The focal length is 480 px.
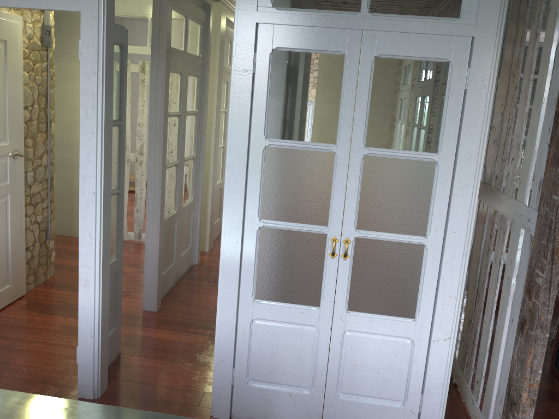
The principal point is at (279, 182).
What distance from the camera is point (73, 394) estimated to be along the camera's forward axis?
9.42 ft

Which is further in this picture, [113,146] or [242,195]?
[113,146]

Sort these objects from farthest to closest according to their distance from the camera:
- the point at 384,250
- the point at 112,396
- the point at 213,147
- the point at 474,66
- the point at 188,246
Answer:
the point at 213,147 → the point at 188,246 → the point at 112,396 → the point at 384,250 → the point at 474,66

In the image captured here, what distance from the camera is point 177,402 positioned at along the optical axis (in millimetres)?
2876

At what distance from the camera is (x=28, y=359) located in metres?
3.19

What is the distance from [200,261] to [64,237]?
1758 mm

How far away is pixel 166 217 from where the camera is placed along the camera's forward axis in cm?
418

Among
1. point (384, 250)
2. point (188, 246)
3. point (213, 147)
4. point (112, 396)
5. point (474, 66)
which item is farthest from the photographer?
point (213, 147)

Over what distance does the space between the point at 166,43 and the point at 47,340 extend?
233 centimetres

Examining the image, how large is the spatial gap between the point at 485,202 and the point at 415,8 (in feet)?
4.48

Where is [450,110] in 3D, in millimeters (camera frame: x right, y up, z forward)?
(830, 349, 2343)

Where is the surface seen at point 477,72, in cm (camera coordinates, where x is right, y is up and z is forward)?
(94, 52, 229)

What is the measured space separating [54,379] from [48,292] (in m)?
1.40

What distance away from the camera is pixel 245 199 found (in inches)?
101

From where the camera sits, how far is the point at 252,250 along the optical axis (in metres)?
2.58

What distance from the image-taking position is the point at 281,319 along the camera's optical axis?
8.61 feet

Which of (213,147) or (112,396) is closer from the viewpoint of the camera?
(112,396)

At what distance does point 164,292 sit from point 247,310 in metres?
1.88

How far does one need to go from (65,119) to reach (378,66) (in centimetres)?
435

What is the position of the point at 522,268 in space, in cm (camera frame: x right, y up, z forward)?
(121, -43, 240)

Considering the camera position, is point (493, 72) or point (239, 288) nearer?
point (493, 72)

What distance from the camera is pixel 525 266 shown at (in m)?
2.36

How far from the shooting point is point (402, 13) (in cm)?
231
